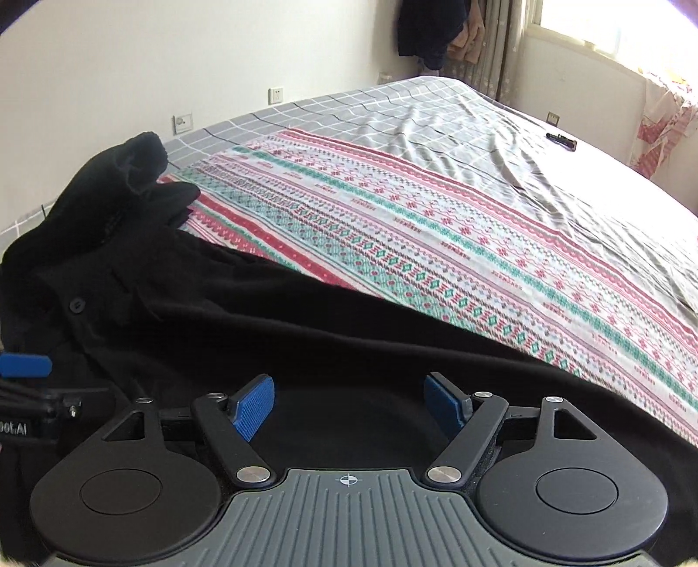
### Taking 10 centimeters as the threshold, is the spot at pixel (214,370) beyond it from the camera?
yes

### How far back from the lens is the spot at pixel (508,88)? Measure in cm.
Roughly 171 centimeters from the viewpoint.

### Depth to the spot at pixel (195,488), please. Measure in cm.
About 5 centimeters.

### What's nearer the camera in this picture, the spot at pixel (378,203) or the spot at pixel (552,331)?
The spot at pixel (552,331), it seems.

